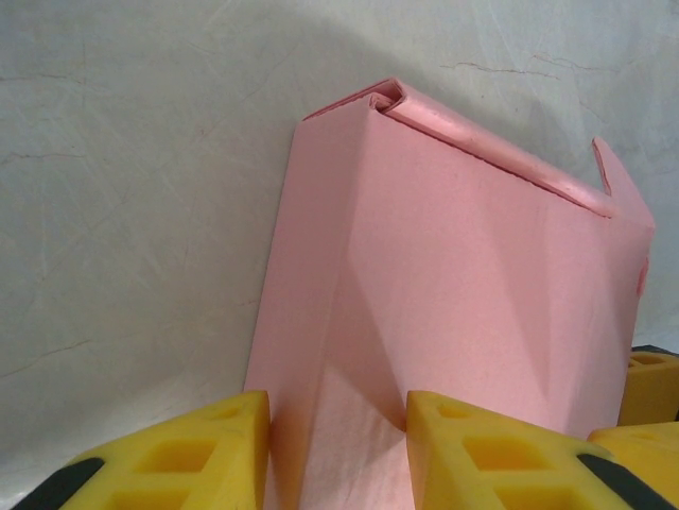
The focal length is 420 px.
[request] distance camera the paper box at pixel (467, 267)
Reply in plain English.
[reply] 10.3 cm.
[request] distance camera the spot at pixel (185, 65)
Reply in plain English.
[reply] 9.8 cm.
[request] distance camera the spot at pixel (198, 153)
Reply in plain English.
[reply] 10.2 cm.
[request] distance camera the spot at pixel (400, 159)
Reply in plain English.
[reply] 8.9 cm.
